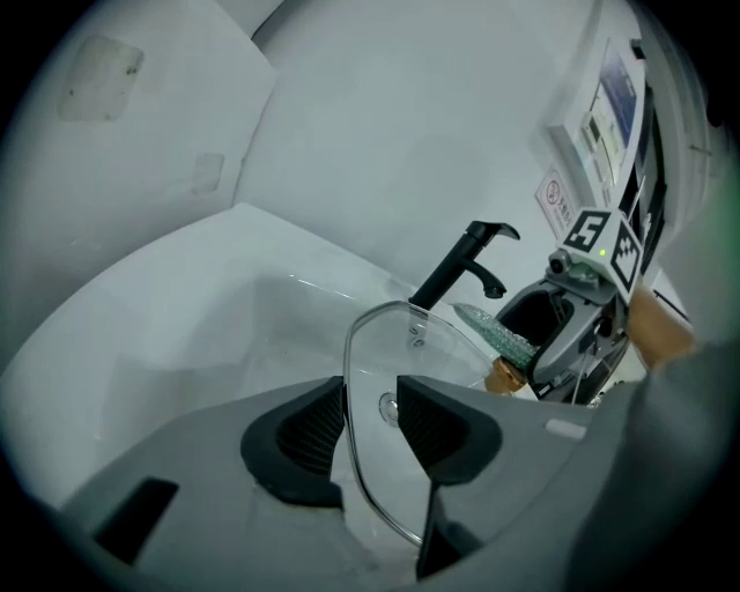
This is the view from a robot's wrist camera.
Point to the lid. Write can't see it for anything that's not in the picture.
(387,346)

